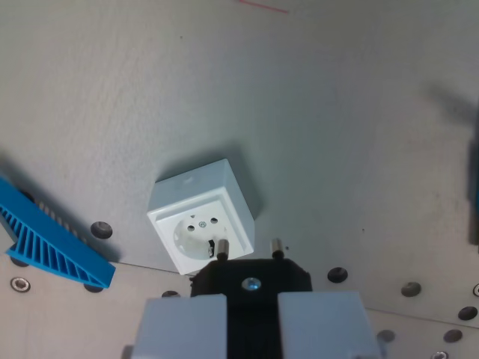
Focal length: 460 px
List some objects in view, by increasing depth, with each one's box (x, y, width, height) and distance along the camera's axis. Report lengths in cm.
1. white power socket: [147, 159, 107, 115]; 32.1 cm
2. blue plastic bracket: [0, 179, 115, 109]; 35.7 cm

